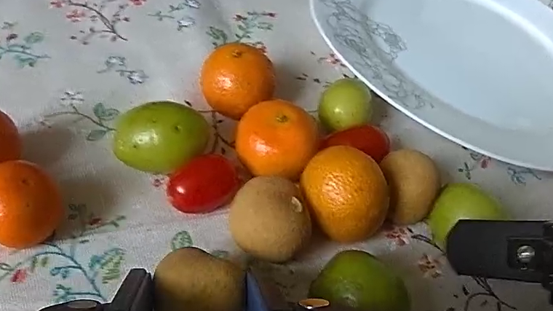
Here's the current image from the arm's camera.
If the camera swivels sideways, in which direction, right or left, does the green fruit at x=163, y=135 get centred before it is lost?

left

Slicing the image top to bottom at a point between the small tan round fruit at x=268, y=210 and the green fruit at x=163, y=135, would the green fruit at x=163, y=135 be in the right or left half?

left

